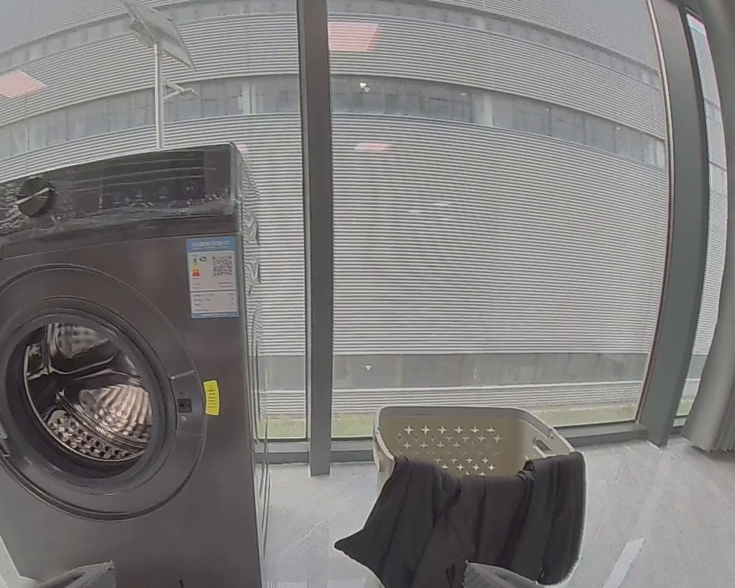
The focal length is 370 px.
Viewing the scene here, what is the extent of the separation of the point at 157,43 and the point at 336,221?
2.607 feet

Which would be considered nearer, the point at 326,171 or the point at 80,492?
the point at 80,492

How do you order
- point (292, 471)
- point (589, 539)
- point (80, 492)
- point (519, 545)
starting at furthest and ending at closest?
point (292, 471) > point (589, 539) > point (519, 545) > point (80, 492)

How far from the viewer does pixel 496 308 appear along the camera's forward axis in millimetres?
1320

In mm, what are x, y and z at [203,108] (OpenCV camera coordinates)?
(-462, -586, 1041)

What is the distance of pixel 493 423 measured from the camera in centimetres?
85.8

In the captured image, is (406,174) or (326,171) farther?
(406,174)

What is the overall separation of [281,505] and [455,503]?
1.916 ft

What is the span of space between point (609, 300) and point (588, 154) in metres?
0.552

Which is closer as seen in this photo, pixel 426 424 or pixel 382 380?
pixel 426 424

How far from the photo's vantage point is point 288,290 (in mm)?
1143

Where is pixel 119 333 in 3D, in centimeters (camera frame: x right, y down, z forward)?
(-35.8, 4.6, 47.0)

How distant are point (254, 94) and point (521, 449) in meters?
1.209

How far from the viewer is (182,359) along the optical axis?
492 mm

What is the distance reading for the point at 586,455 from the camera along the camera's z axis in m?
1.325

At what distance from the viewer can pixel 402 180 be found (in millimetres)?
1195

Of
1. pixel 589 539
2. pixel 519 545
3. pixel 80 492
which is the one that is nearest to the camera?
pixel 80 492

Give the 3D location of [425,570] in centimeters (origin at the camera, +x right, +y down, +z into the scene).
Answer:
(12.4, 46.8, 54.7)

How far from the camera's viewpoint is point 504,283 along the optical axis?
4.321 feet

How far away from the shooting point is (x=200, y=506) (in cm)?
51.4

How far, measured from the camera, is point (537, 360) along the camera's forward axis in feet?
4.559

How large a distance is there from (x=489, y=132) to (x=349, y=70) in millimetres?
481

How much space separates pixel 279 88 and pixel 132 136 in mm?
468
